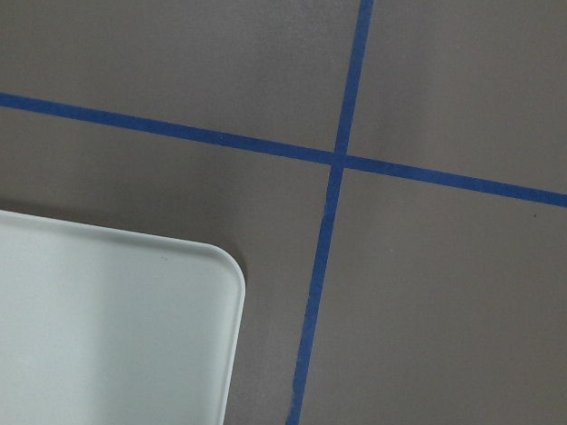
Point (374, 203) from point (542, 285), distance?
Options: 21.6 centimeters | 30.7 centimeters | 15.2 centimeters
15.2 centimeters
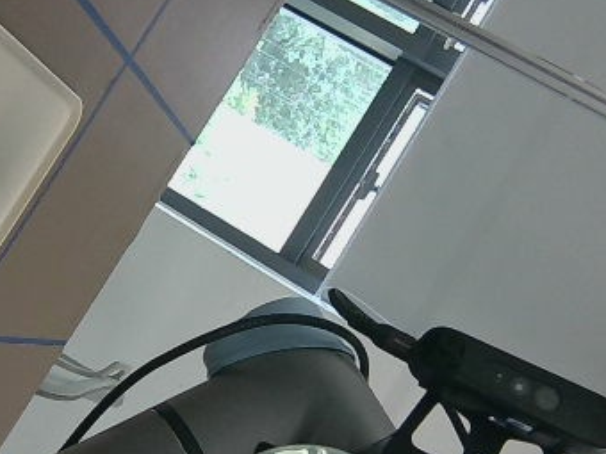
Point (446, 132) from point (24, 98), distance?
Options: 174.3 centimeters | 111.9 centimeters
174.3 centimeters
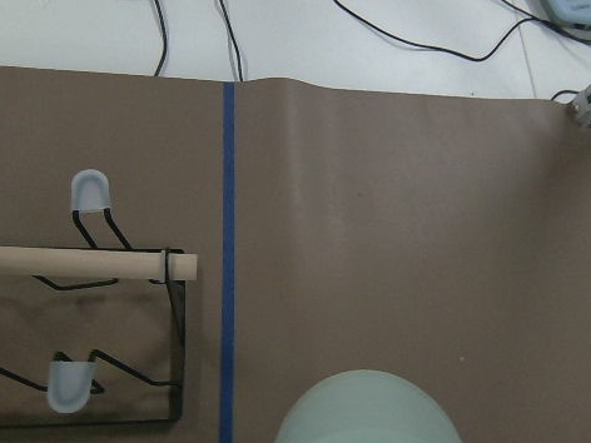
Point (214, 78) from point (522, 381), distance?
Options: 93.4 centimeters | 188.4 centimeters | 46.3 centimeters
46.3 centimeters
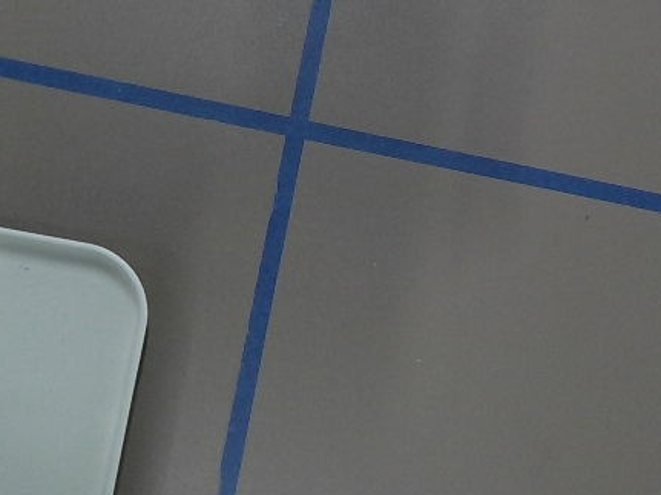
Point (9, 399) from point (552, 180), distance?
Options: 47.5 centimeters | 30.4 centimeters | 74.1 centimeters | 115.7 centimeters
30.4 centimeters
